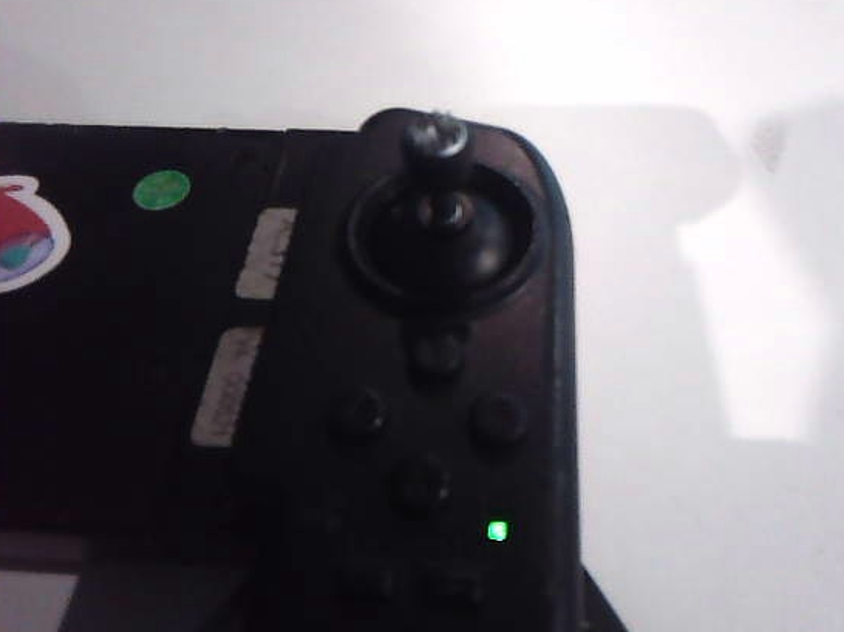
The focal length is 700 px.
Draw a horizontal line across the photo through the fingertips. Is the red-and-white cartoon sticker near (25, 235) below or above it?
above

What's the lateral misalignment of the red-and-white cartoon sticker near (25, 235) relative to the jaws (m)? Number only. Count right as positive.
-0.072

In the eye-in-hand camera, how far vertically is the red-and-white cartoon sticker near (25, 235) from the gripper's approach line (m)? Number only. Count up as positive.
0.027

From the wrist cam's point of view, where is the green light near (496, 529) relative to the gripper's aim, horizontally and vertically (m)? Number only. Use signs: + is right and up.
(0.010, 0.016)

